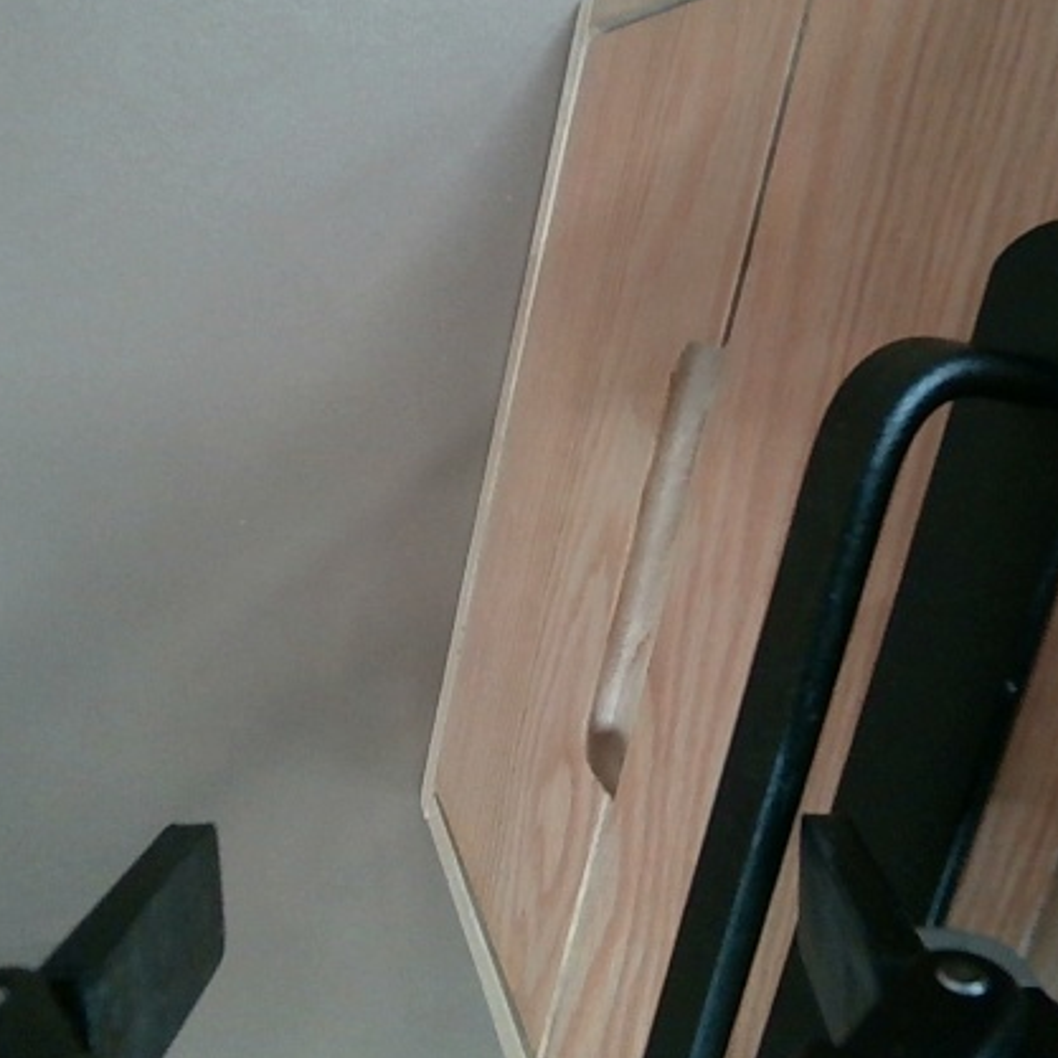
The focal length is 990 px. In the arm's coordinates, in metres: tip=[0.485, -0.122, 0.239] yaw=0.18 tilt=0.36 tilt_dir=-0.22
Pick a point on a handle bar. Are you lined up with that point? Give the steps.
Handle bar: pixel (823, 688)
Spot straight below the gripper: (345, 457)
Error right in the picture ≈ 0.033 m
Error up in the picture ≈ 0.034 m (measured parallel to the ground, though from here the point appears below the landing spot)
Picture right, in the arm's axes = (cos(yaw), sin(yaw)) = (cos(0.18), sin(0.18)) = (0.984, 0.179)
Picture up, in the arm's axes = (-sin(yaw), cos(yaw)) = (-0.179, 0.984)
Move = error right * picture right + error up * picture up = 0.033 * (0.984, 0.179) + 0.034 * (-0.179, 0.984) = (0.026, 0.039) m
Target = tip + move = (0.485, -0.122) + (0.026, 0.039) = (0.511, -0.083) m
Distance to move = sqrt(0.026^2 + 0.039^2) = 0.047 m
Lined up (within 0.02 m)? 0.047 >= 0.02, so no
